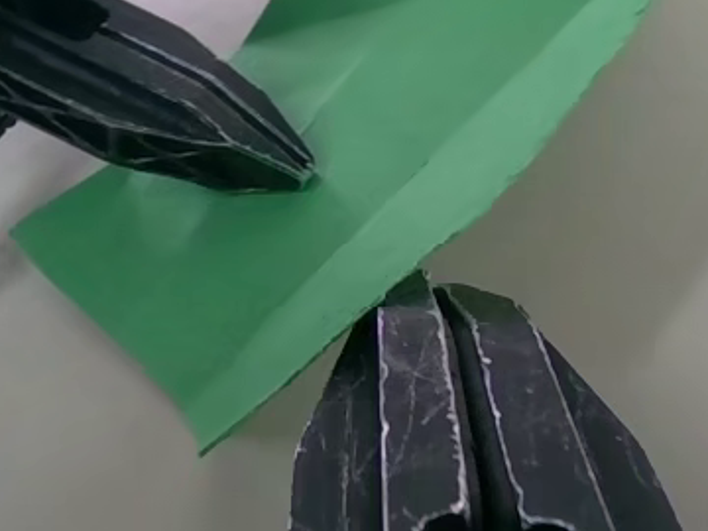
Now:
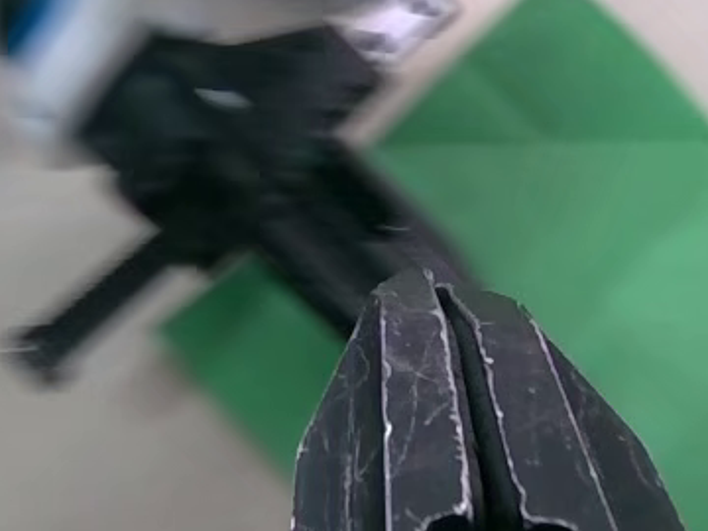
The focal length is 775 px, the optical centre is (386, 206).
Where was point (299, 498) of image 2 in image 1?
on the gripper
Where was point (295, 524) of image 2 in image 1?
on the gripper
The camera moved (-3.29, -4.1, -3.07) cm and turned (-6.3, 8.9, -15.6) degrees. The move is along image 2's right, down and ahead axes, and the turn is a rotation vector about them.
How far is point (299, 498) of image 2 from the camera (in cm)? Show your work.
In image 1: it moves with the camera, so can't triangulate
Estimated depth ≈ 6.5 cm
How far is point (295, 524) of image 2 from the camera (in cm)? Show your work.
In image 1: it moves with the camera, so can't triangulate
Estimated depth ≈ 6.3 cm
